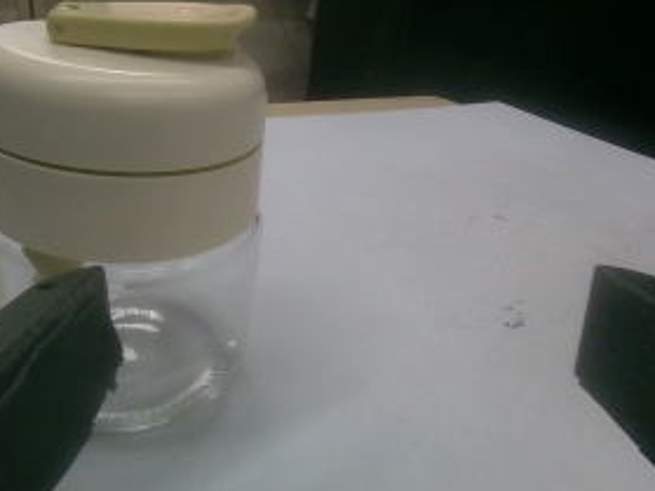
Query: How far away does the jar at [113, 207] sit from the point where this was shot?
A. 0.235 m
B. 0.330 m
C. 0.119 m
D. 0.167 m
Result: C. 0.119 m
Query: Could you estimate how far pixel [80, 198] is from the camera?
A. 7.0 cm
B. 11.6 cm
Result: B. 11.6 cm
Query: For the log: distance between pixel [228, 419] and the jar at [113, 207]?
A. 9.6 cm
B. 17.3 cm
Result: A. 9.6 cm
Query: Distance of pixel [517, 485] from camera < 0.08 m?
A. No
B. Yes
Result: A. No
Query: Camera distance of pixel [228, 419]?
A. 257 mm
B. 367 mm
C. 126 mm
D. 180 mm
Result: D. 180 mm
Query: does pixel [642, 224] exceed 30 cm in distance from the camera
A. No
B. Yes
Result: B. Yes
